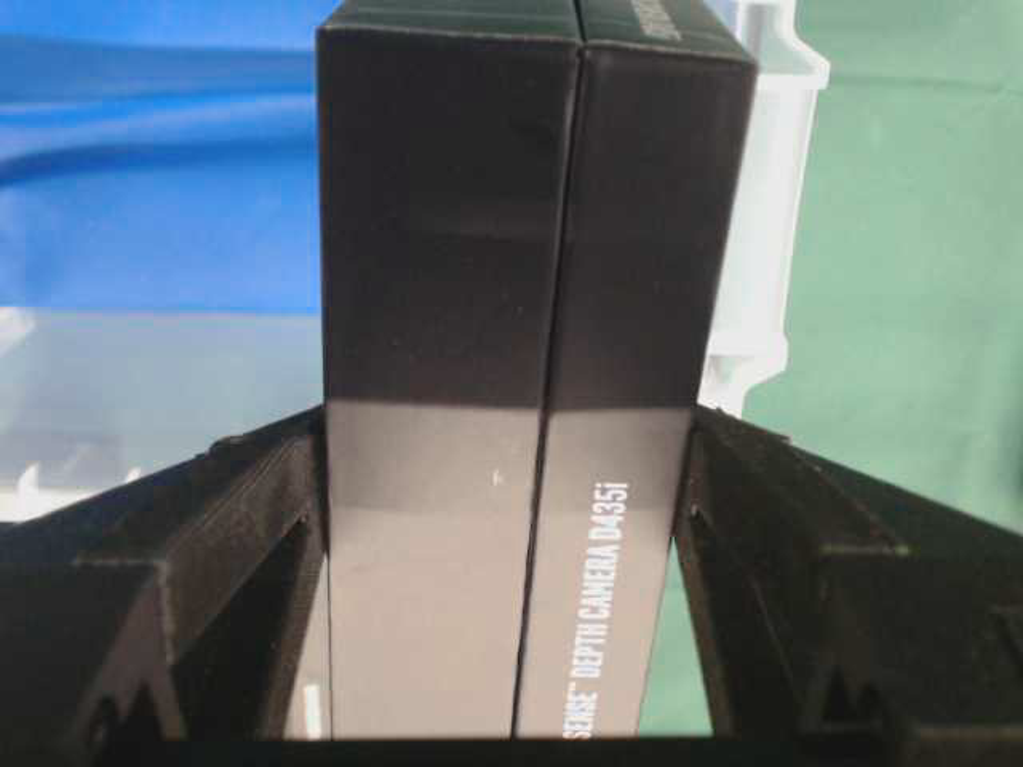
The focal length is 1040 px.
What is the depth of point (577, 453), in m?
0.146
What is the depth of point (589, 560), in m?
0.155
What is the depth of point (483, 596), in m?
0.158
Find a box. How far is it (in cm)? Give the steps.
Location: (528, 320)
Opposite edges: (323, 369), (702, 369)
Span in the image = 702 - 323 = 379 px
True span ≈ 5.1 cm
Distance = focal length * true span / span in the image = 1040 * 5.1 / 379 = 14.0 cm
